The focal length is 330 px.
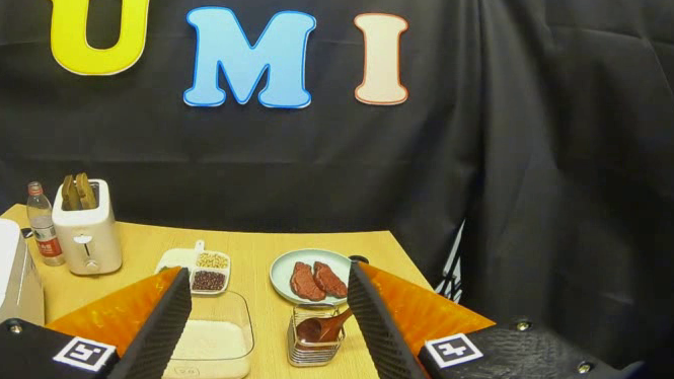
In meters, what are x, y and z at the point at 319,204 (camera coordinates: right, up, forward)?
(-0.050, -0.050, 0.983)

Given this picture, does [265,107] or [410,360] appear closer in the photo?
[410,360]

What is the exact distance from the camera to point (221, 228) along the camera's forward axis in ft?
2.993

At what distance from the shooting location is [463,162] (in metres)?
1.025

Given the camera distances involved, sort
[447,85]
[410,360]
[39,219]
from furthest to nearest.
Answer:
[447,85] > [39,219] > [410,360]

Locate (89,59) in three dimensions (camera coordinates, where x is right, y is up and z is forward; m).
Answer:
(-0.594, 0.342, 0.565)

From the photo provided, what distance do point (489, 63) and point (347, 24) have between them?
500 millimetres

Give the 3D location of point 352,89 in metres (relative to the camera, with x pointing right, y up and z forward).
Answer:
(0.049, 0.314, 0.884)

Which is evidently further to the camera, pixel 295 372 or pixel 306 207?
pixel 306 207

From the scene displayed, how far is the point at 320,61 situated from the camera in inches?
32.43

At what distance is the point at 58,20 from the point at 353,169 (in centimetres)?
95.6

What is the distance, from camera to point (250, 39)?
2.400 feet

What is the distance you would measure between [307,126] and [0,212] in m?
1.030

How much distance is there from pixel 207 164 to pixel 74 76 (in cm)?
45.4

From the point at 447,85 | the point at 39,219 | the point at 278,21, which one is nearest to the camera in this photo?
the point at 39,219

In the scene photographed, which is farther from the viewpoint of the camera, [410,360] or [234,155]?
[234,155]

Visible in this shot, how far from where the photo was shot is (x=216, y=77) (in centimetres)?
73.9

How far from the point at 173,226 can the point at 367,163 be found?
605 mm

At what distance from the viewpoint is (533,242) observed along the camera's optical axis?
84.1 cm

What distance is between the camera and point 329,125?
0.901 meters

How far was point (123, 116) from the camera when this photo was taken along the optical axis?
67.6cm

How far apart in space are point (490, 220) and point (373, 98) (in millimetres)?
562

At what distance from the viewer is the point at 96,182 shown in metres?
0.605
